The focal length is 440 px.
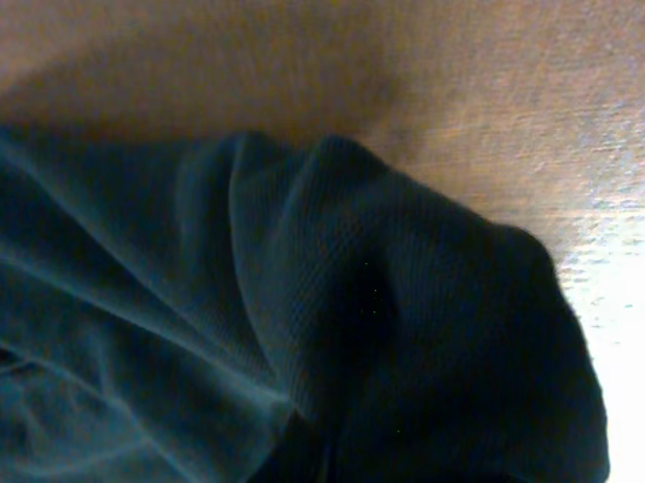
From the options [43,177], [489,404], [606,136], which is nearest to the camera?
[489,404]

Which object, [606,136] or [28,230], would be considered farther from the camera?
[28,230]

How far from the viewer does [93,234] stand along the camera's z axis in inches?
6.62

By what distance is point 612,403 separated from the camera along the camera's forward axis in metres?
0.135

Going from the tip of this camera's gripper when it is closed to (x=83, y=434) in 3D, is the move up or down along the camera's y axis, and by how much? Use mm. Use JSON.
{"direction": "down", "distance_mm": 58}

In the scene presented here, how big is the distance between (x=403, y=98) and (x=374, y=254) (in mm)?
63

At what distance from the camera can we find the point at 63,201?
171 mm

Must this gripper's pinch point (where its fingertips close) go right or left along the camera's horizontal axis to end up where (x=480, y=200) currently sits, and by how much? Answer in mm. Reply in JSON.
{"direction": "right", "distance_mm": 41}

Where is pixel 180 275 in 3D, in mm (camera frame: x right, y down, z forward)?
(-47, 11, 151)

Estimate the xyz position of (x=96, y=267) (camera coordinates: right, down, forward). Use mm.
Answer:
(-87, 10, 177)

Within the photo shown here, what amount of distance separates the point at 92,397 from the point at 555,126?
0.720 feet

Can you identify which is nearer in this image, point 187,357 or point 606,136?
point 606,136

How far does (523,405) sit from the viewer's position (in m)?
0.077

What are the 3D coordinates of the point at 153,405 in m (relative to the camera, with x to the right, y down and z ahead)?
(-0.069, 0.068, 0.186)

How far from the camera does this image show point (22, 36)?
0.577 feet

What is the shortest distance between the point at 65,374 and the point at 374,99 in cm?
18.7

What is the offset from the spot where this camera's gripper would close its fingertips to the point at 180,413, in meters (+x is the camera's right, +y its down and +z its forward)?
(-0.066, 0.037, 0.090)

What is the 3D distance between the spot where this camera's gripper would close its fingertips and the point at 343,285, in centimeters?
2.7

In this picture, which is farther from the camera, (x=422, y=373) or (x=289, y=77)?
(x=289, y=77)

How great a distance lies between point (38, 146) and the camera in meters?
0.180

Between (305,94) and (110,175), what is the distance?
7.7cm

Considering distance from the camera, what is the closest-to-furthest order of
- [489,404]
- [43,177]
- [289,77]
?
[489,404], [289,77], [43,177]

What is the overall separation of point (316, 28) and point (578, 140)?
0.272 ft

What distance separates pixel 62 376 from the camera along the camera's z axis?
212 mm

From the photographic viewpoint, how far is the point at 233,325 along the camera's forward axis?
144mm

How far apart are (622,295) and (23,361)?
25.9 cm

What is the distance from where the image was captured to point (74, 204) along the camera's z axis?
0.168m
